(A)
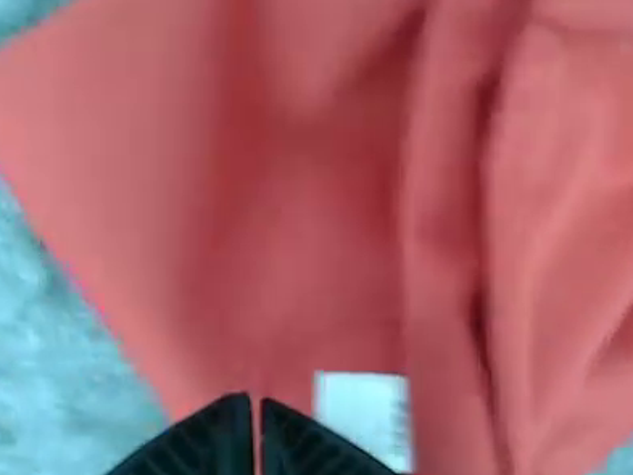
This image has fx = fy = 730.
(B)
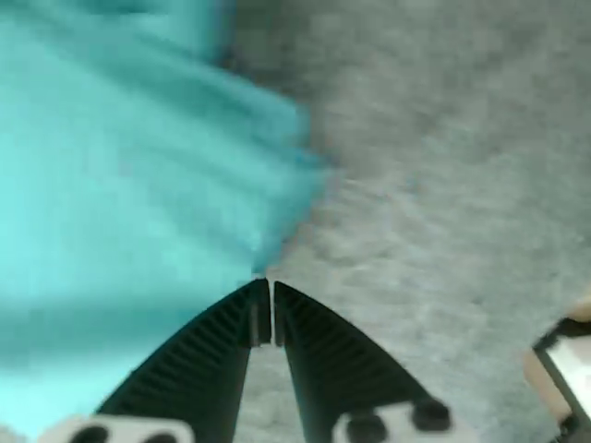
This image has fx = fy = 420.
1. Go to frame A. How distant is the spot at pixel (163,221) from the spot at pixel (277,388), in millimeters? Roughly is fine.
41 millimeters.
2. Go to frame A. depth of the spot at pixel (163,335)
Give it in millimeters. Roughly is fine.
148 millimeters.
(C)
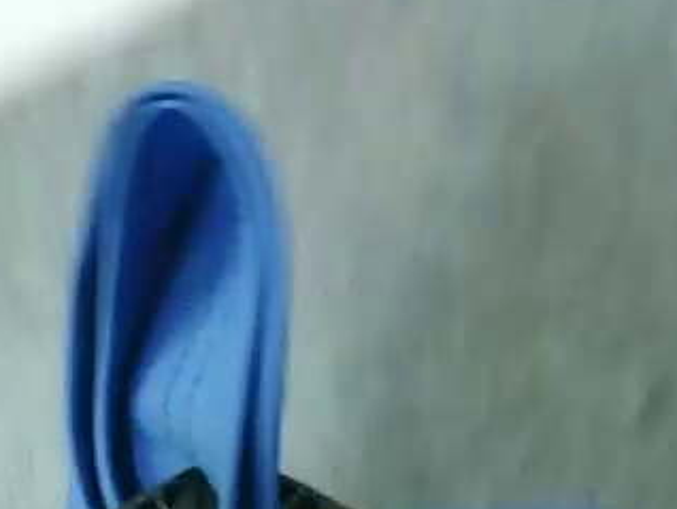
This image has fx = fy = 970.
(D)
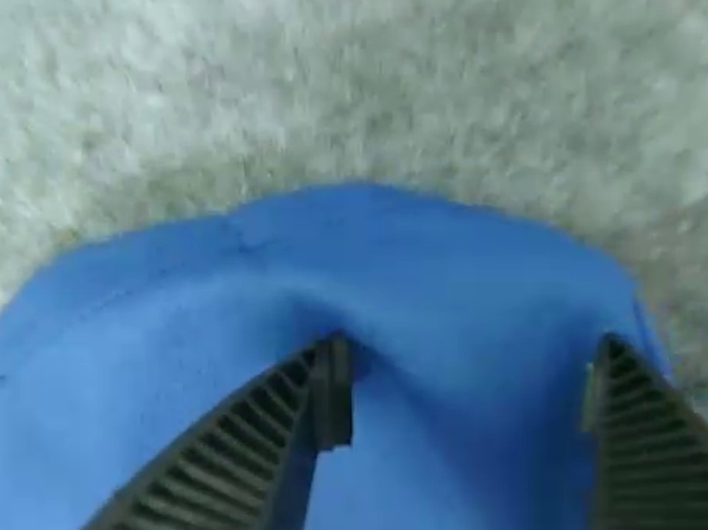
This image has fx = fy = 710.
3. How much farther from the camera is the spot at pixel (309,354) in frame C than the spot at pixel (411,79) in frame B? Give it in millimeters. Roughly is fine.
228 millimeters.
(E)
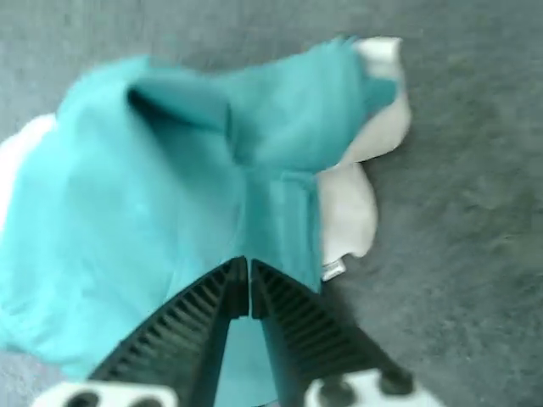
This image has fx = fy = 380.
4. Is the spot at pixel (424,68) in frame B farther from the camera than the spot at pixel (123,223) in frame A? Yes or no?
No.
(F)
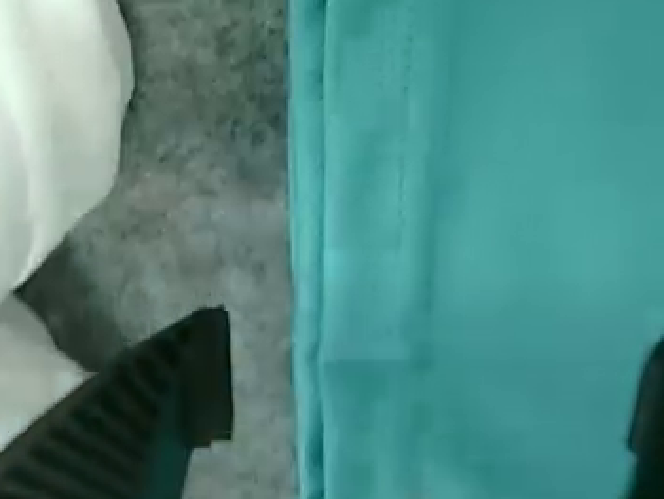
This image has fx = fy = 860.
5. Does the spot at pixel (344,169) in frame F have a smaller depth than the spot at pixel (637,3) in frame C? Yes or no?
Yes.
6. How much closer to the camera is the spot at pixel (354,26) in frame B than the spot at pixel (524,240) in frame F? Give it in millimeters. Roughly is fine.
48 millimeters.
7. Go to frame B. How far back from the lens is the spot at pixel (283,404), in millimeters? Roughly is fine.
165 millimeters.
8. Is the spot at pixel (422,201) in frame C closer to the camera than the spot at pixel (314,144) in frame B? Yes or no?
No.
